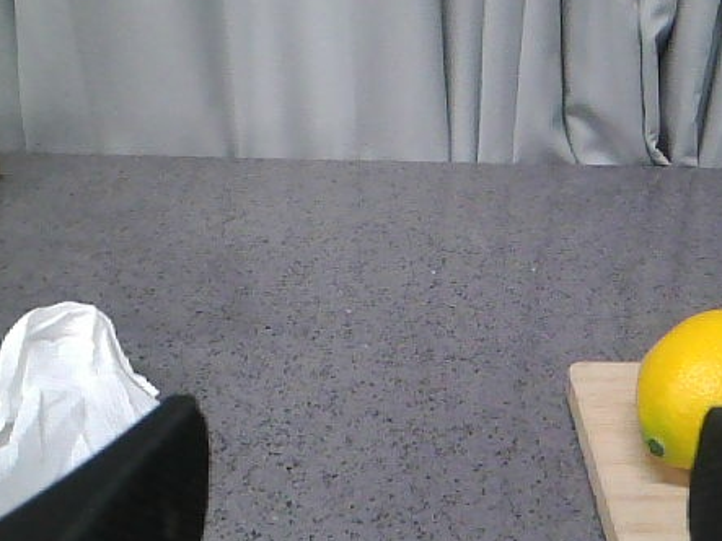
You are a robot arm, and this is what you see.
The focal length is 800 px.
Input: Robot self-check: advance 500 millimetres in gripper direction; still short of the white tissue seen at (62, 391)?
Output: No
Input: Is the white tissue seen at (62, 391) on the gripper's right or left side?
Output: Left
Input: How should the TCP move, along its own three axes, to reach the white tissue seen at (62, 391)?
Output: Left: 189 millimetres, down: 142 millimetres, forward: 249 millimetres
